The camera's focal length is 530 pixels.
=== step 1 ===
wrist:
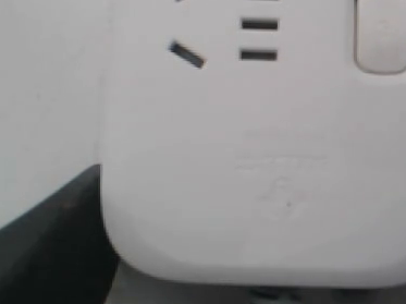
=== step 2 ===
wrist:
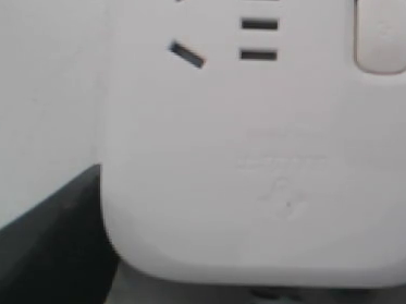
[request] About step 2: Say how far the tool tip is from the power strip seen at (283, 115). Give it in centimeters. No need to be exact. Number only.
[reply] 3
